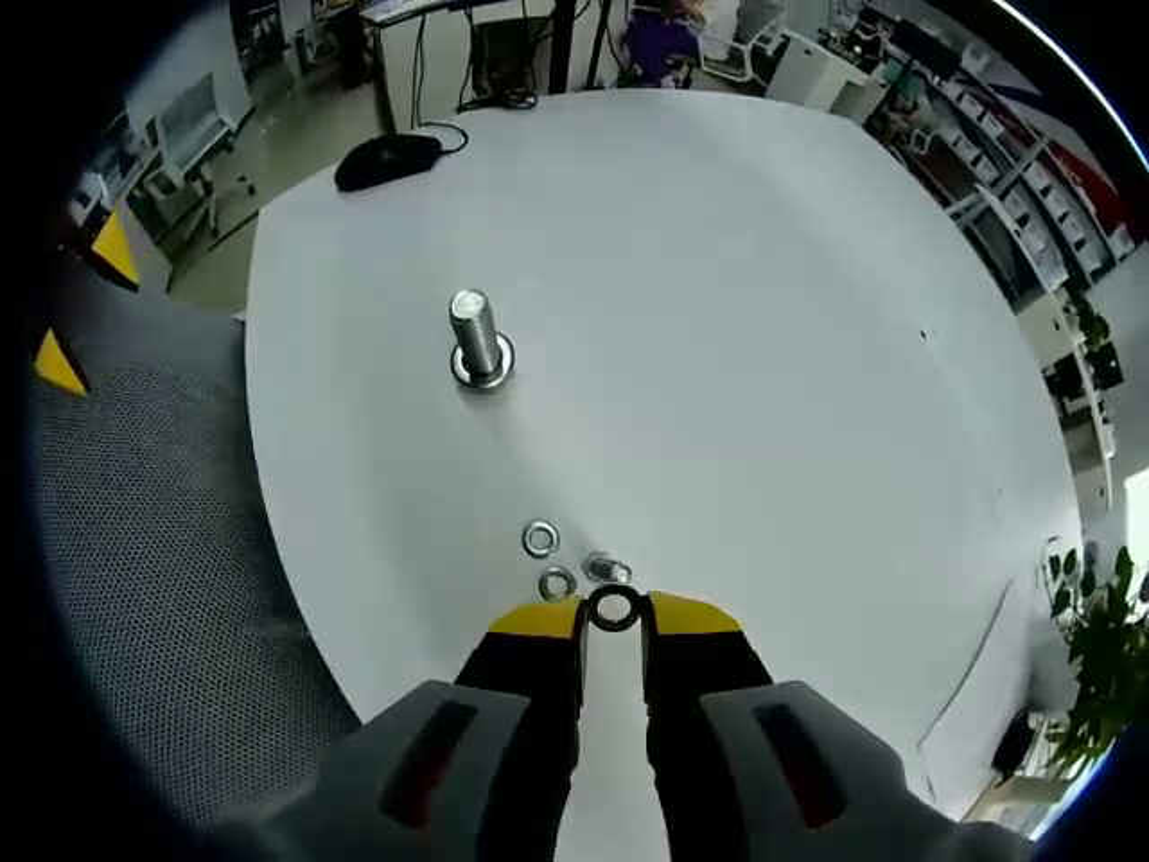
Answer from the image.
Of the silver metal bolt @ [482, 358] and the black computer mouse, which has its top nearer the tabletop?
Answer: the black computer mouse
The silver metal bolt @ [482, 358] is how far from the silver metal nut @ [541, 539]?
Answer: 98 mm
